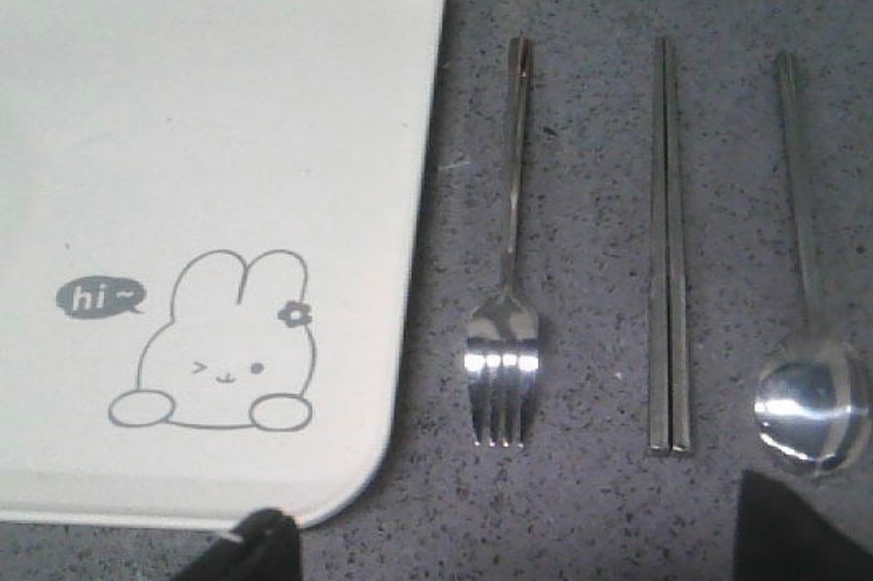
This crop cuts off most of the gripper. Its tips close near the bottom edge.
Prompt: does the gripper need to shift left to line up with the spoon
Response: Nope

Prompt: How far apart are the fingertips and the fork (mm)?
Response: 156

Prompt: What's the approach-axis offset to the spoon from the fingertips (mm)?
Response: 136

